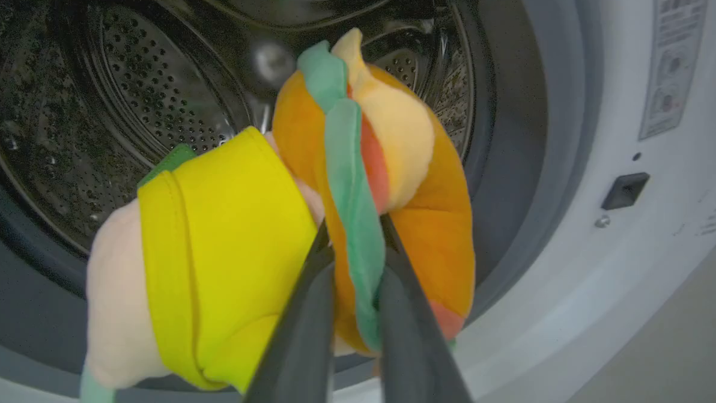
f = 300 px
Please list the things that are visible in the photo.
The photo shows a colourful plush toy, a front-loading washer with a metal drum, and the dark fingers of a gripper.

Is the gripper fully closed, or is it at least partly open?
Partly open

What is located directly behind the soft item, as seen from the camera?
The washer drum opening

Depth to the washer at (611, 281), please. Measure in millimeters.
190

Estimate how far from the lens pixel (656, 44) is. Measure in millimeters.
103

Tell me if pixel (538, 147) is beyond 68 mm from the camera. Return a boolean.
true

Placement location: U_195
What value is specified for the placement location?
U_195

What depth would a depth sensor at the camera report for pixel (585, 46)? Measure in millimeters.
97

